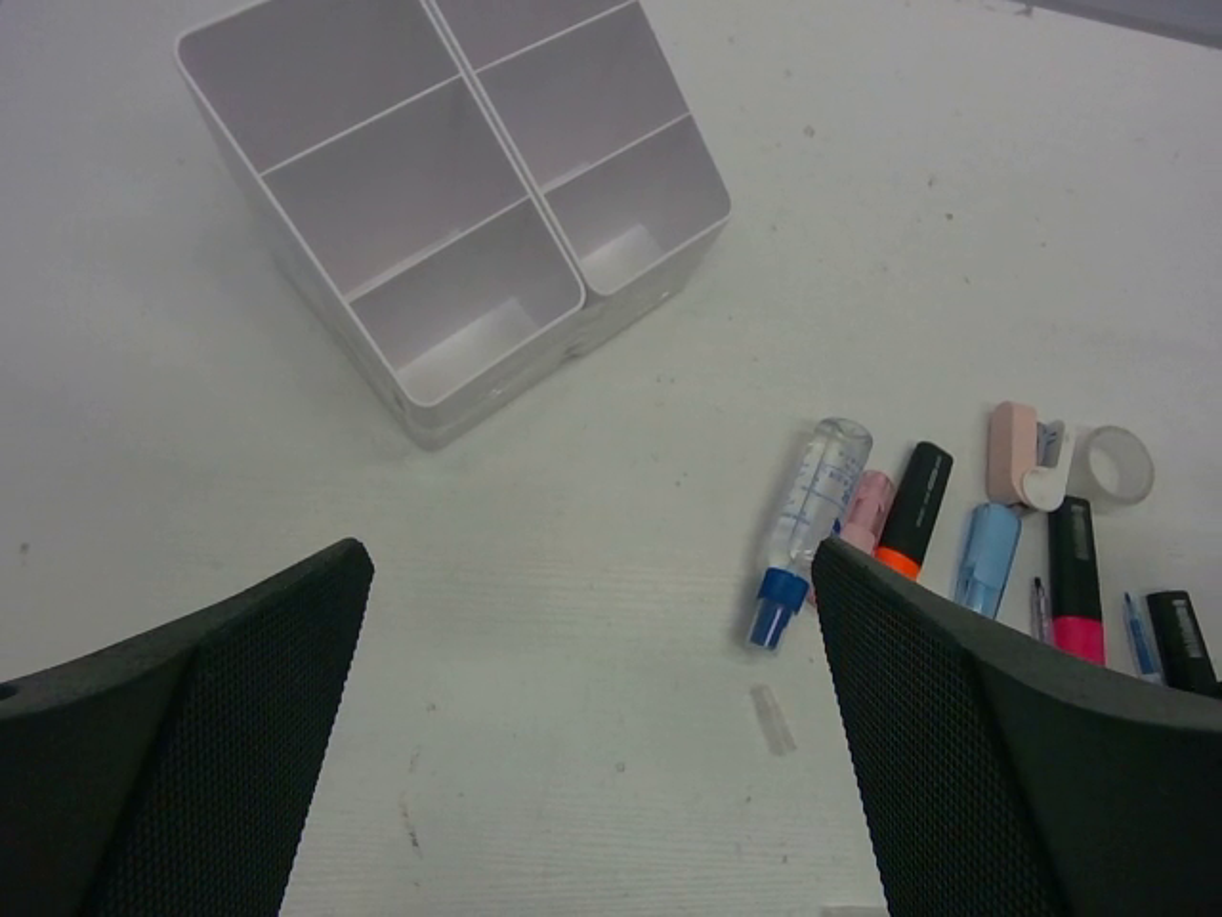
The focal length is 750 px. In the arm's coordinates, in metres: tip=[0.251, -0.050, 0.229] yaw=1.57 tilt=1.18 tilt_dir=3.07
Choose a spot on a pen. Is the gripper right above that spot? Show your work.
Pen: at (1142, 650)
Spot straight below the gripper: (510, 664)
Gap right in the picture ≈ 0.363 m
Gap up in the picture ≈ 0.012 m
Picture right, in the arm's axes = (cos(yaw), sin(yaw)) = (cos(1.57), sin(1.57)) = (0.001, 1.000)
Picture up, in the arm's axes = (-sin(yaw), cos(yaw)) = (-1.000, 0.001)
Move = gap right * picture right + gap up * picture up = 0.363 * (0.001, 1.000) + 0.012 * (-1.000, 0.001) = (-0.012, 0.363) m
Target = tip + move = (0.251, -0.050) + (-0.012, 0.363) = (0.239, 0.313) m
Length of the move = sqrt((-0.012)^2 + 0.363^2) = 0.363 m
Lined up (within 0.02 m)? 0.363 >= 0.02, so no
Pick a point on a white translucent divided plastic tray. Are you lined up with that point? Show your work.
White translucent divided plastic tray: at (482, 180)
Spot straight below the gripper: (510, 664)
Gap right in the picture ≈ -0.029 m
Gap up in the picture ≈ 0.200 m
Picture right, in the arm's axes = (cos(yaw), sin(yaw)) = (cos(1.57), sin(1.57)) = (0.001, 1.000)
Picture up, in the arm's axes = (-sin(yaw), cos(yaw)) = (-1.000, 0.001)
Move = gap right * picture right + gap up * picture up = -0.029 * (0.001, 1.000) + 0.200 * (-1.000, 0.001) = (-0.200, -0.029) m
Target = tip + move = (0.251, -0.050) + (-0.200, -0.029) = (0.051, -0.079) m
Length of the move = sqrt((-0.200)^2 + (-0.029)^2) = 0.202 m
Lined up (within 0.02 m)? 0.202 >= 0.02, so no
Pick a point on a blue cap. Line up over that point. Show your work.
Blue cap: at (783, 591)
Spot straight below the gripper: (510, 664)
Gap right in the picture ≈ 0.130 m
Gap up in the picture ≈ 0.035 m
Picture right, in the arm's axes = (cos(yaw), sin(yaw)) = (cos(1.57), sin(1.57)) = (0.001, 1.000)
Picture up, in the arm's axes = (-sin(yaw), cos(yaw)) = (-1.000, 0.001)
Move = gap right * picture right + gap up * picture up = 0.130 * (0.001, 1.000) + 0.035 * (-1.000, 0.001) = (-0.035, 0.130) m
Target = tip + move = (0.251, -0.050) + (-0.035, 0.130) = (0.216, 0.080) m
Length of the move = sqrt((-0.035)^2 + 0.130^2) = 0.135 m
Lined up before the move (within 0.02 m)? 0.135 >= 0.02, so no
